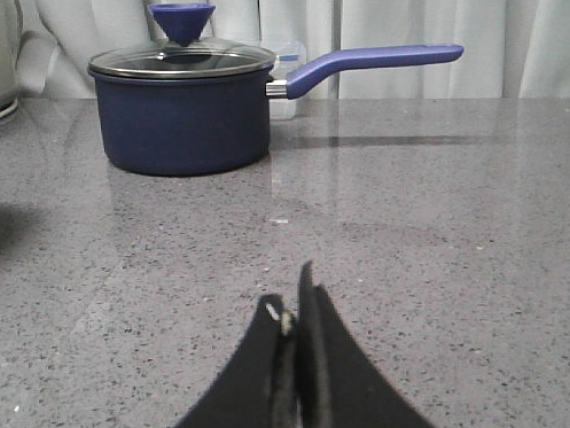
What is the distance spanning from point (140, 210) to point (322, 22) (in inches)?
15.88

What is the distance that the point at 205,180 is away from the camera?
1.555 feet

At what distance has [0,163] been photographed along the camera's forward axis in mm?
557

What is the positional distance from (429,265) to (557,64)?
49.2 cm

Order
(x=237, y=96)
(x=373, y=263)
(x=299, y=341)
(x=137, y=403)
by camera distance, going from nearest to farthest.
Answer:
(x=299, y=341)
(x=137, y=403)
(x=373, y=263)
(x=237, y=96)

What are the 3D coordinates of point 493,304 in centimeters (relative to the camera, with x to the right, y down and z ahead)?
(10.5, 4.6, 28.7)

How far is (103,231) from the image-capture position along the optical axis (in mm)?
391

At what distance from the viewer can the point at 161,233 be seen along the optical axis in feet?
1.253

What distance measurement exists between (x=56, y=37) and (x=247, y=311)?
2.083ft

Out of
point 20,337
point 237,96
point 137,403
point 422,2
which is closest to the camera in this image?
point 137,403

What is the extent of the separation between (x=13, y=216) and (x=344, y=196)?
0.817ft

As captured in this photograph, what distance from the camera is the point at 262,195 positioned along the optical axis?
436 millimetres

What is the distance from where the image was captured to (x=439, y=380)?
0.238m

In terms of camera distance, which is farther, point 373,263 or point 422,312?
point 373,263

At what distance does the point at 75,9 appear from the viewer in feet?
2.455

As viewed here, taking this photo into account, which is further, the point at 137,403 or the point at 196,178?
the point at 196,178

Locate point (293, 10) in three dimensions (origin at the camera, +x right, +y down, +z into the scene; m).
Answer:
(0.010, -0.261, 0.709)

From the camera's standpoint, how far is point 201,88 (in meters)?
0.457

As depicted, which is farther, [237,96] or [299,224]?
[237,96]

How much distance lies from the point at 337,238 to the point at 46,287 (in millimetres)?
175

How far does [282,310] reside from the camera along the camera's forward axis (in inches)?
4.15

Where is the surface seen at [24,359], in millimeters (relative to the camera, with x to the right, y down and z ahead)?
(-120, 67, 266)

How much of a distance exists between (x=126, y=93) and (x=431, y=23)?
41.8cm
